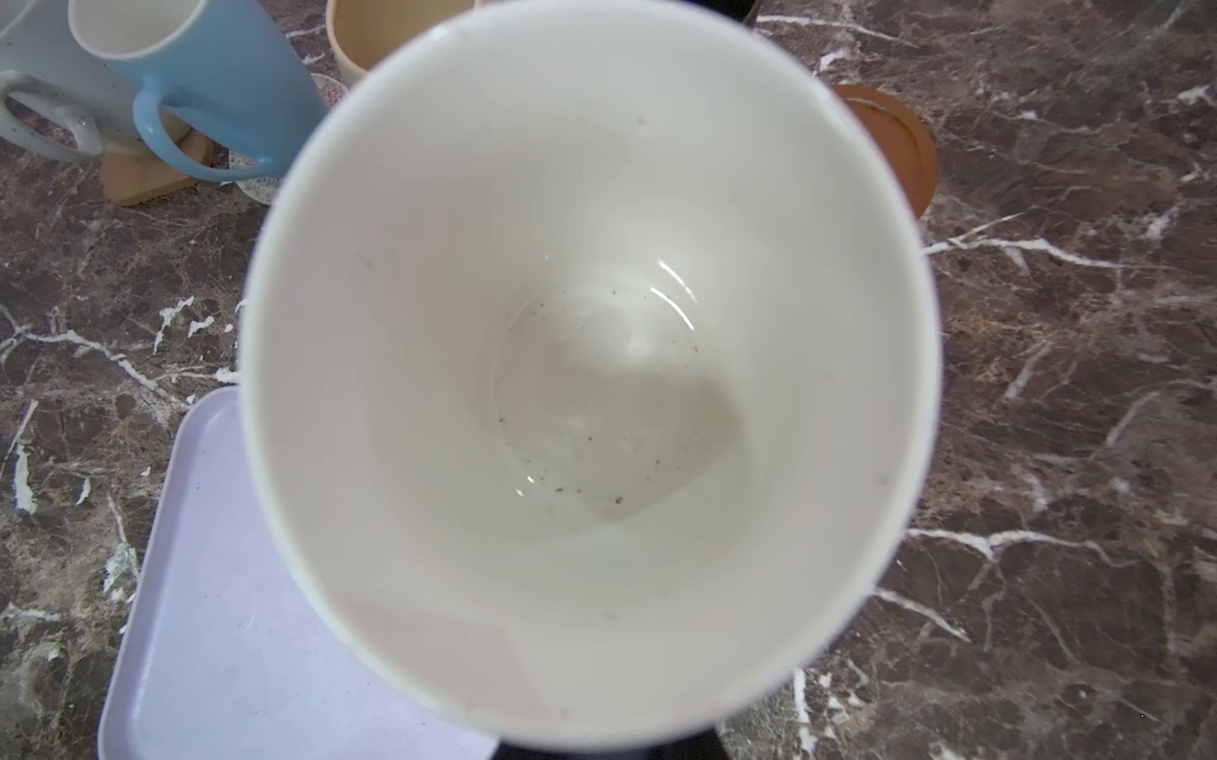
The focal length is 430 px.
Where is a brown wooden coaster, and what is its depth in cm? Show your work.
Position in the image: (889, 120)
Edges: (865, 86), (934, 192)
Apparent size = √((934 - 865)² + (192 - 86)²) = 126 px
Physical size ≈ 8.0 cm
Distance from the camera = focal length · physical size / apparent size = 430 · 8.0 / 126 = 27.3 cm
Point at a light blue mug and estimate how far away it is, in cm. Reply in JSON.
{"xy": [213, 64], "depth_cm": 23.0}
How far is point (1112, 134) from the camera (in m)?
0.269
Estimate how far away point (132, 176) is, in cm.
33.3
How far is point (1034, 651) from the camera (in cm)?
22.2
